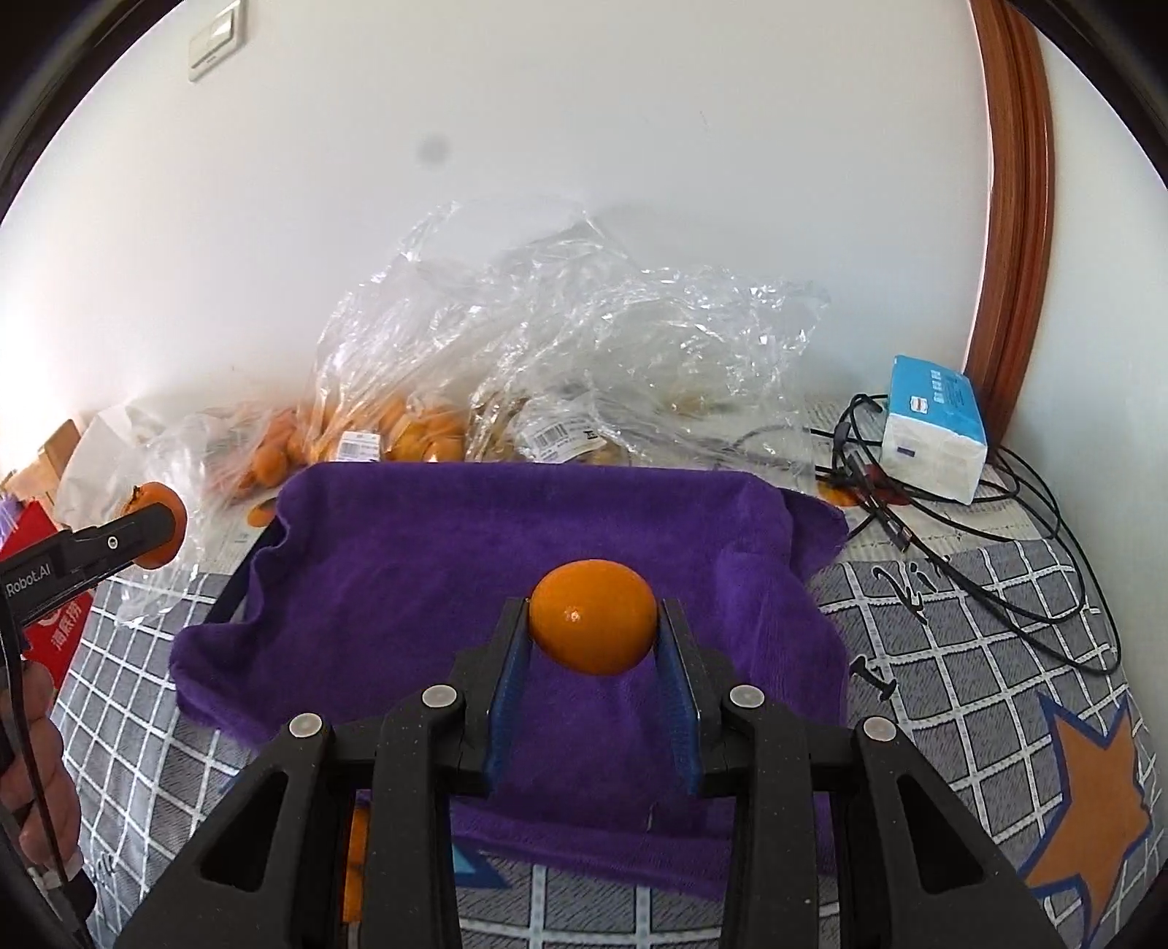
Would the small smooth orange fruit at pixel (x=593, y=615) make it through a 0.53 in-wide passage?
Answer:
No
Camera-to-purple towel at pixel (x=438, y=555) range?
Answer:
About 10.8 in
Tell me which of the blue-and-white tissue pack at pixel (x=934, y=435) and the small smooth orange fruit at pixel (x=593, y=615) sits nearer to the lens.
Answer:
The small smooth orange fruit
